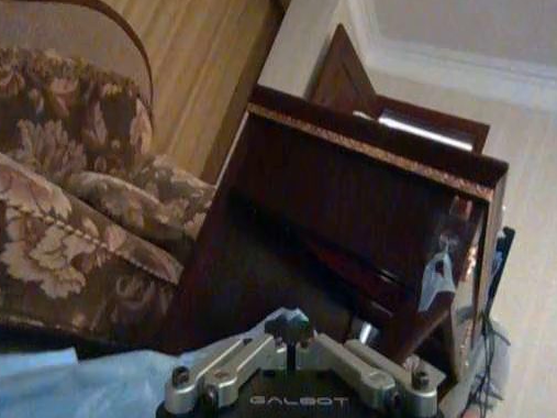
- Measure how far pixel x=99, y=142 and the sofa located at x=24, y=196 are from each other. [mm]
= 799
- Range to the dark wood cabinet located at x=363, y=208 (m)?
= 0.577
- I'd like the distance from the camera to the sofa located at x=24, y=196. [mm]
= 708
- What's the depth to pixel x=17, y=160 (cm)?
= 115.5
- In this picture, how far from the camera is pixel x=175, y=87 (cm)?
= 280.7
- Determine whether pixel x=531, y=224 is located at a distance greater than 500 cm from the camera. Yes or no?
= no
